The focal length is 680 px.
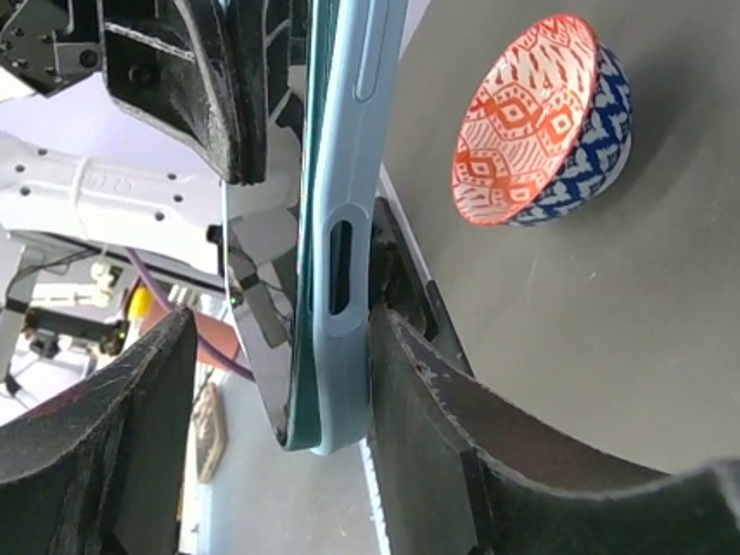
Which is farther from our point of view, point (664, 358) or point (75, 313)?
point (75, 313)

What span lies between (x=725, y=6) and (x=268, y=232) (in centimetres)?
28.4

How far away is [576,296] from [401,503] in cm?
28.4

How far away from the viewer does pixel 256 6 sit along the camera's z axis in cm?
16.2

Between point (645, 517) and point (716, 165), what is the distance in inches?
12.13

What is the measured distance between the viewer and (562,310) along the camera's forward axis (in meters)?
0.377

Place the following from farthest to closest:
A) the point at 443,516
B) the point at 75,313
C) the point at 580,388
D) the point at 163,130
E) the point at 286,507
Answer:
the point at 75,313 → the point at 286,507 → the point at 580,388 → the point at 163,130 → the point at 443,516

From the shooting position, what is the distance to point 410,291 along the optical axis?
0.518 m

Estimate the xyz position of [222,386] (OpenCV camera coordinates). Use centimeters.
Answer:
(-21.6, 15.8, 98.1)

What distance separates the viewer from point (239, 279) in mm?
173

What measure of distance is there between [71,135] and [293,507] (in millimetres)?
469

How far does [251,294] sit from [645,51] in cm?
29.8

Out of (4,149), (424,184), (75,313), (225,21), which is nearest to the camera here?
(225,21)

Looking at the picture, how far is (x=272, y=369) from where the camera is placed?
0.164m

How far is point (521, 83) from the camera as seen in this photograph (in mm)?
403

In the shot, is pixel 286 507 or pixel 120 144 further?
pixel 120 144

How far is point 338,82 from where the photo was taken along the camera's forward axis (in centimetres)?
10.5

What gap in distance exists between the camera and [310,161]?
116 mm

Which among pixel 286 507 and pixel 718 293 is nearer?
pixel 718 293

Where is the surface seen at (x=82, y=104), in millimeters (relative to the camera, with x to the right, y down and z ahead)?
(-321, -192, 715)

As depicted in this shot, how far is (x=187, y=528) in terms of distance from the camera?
2.967ft

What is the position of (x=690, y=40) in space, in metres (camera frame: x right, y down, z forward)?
(0.160, -0.119, 0.346)

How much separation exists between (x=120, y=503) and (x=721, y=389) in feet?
0.858
